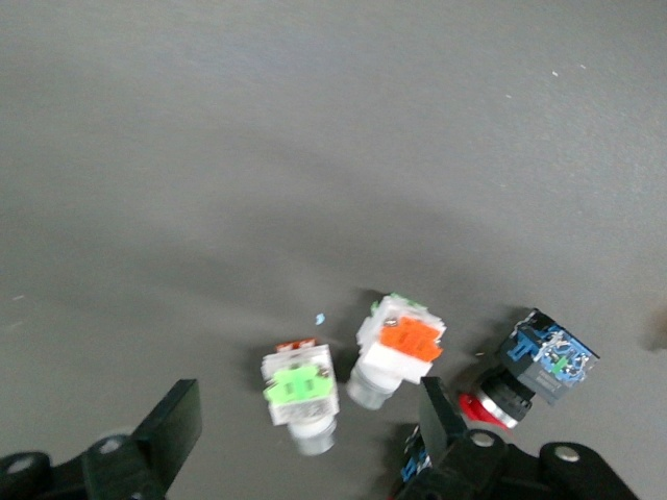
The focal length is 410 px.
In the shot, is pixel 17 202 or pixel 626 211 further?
pixel 626 211

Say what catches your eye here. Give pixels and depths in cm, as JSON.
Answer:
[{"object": "green-faced button", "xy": [300, 391], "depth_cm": 22.2}, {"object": "orange-red-faced button", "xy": [401, 345], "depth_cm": 21.6}]

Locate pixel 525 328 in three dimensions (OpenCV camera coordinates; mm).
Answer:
(115, 45, 244)

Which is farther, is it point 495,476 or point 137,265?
point 137,265

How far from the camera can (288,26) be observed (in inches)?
7.35

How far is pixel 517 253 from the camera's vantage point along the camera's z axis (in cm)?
23.3

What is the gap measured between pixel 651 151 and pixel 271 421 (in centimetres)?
27.4

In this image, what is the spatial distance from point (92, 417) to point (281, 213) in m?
0.182

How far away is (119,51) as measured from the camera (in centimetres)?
18.6

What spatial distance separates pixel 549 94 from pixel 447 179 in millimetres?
66

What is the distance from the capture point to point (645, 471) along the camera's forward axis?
0.988ft

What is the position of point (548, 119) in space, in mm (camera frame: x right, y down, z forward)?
(110, -70, 208)

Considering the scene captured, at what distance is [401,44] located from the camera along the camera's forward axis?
0.192 meters

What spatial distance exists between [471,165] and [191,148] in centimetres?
14.5

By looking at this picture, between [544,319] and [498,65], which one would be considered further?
[544,319]

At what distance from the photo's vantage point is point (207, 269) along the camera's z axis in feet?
0.738

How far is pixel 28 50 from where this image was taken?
18.4cm

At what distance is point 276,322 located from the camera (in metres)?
0.239
